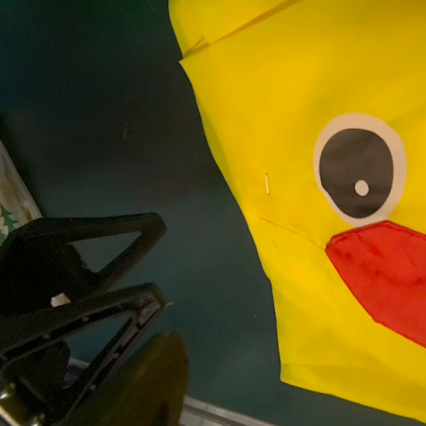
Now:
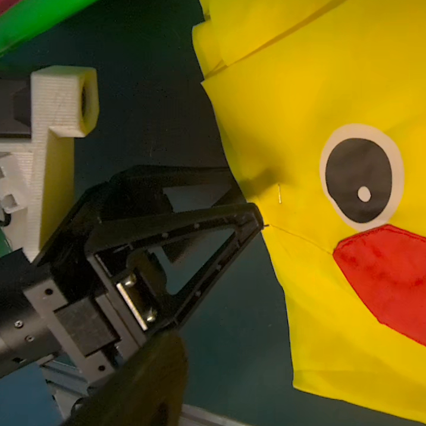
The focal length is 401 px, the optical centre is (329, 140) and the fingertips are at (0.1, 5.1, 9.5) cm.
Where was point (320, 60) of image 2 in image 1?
[317, 42]
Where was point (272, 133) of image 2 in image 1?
[261, 120]
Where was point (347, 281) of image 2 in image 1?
[340, 278]
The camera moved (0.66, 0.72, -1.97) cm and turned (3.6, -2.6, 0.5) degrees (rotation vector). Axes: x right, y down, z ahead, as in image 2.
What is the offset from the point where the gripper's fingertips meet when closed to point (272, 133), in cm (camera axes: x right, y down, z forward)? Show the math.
Match in image 1: (261, 120)
Lens distortion: small
With the camera's turn undone = (261, 120) rotated by (-3.6, 2.6, -0.5) degrees = (280, 146)
Shift in y = 146 - 133 = 13 px
Pixels from centre = 146 - 140 = 6 px
Depth = (focal length × move down - pixels from centre × move ahead) / shift = (401 × 0.72 - 6 × (-1.97)) / 13 = (288.72 - (-11.82)) / 13 = 300.54 / 13 = 23.1 cm
Right of the camera = (x - centre x) × depth / focal length = (272 - 329) × 23.1 / 401 = -3.3 cm
Down from the camera = (y - centre y) × depth / focal length = (133 - 140) × 23.1 / 401 = -0.4 cm
From the fingertips = (right, down, depth) - fingertips = (-3.3, -0.4, 23.1) - (0.1, 5.1, 9.5) = (-3.4, -5.5, 13.6) cm
Between the fingers? no
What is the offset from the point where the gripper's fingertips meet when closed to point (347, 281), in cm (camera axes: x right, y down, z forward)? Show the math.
Match in image 1: (340, 278)
Lens distortion: small
With the camera's turn undone = (340, 278) rotated by (-3.6, 2.6, -0.5) degrees = (360, 307)
Shift in y = 307 - 281 = 26 px
Pixels from centre = 307 - 140 = 167 px
Depth = (focal length × move down - pixels from centre × move ahead) / shift = (401 × 0.72 - 167 × (-1.97)) / 26 = (288.72 - (-328.99)) / 26 = 617.71 / 26 = 23.8 cm
Right of the camera ≈ 1.0 cm
Down from the camera ≈ 7.8 cm
From the fingertips = (right, down, depth) - fingertips = (1.0, 7.8, 23.8) - (0.1, 5.1, 9.5) = (0.9, 2.7, 14.3) cm
Between the fingers? no
